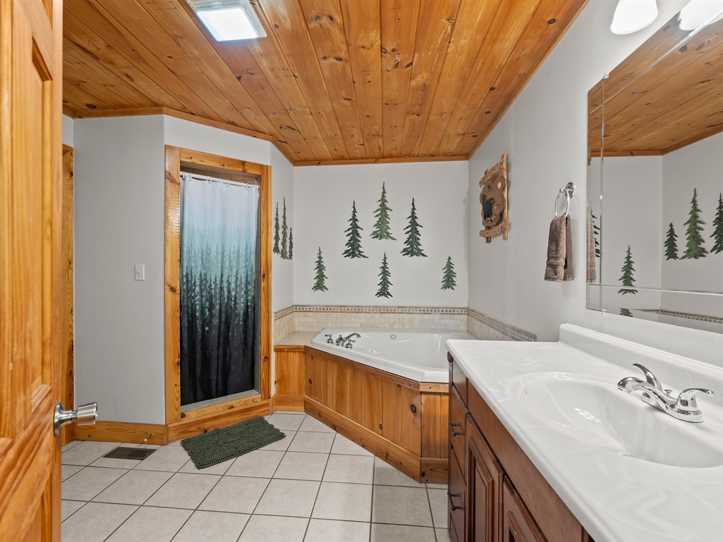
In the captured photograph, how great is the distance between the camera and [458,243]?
351 centimetres

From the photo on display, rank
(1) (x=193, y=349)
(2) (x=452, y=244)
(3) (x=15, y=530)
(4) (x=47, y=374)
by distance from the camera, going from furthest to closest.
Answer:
(2) (x=452, y=244) > (1) (x=193, y=349) > (4) (x=47, y=374) > (3) (x=15, y=530)

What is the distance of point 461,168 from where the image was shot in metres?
3.51

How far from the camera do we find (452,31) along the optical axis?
1.66 meters

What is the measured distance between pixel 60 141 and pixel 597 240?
166 centimetres

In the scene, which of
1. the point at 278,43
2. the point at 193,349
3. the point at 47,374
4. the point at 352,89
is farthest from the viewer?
the point at 193,349

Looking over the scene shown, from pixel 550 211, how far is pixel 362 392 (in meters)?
1.67

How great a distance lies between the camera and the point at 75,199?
7.98 feet

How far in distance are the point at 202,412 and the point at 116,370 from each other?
2.21ft

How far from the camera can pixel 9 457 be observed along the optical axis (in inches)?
17.3

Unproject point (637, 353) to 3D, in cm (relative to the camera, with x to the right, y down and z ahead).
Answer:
(87, 26, 113)

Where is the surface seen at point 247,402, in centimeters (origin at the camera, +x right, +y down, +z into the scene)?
(-92, 107, 281)

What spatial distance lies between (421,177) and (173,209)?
2.28m

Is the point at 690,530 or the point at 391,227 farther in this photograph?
the point at 391,227

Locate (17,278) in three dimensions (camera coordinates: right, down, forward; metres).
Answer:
(-0.48, 0.01, 0.48)

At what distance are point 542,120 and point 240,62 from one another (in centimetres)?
166

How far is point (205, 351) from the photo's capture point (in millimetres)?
2715

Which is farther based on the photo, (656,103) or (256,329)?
(256,329)

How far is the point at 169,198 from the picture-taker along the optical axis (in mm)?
2453

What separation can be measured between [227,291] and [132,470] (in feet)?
4.27

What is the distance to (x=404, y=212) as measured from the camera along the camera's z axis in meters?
3.58

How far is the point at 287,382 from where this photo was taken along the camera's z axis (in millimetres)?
3063

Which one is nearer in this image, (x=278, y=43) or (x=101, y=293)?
(x=278, y=43)
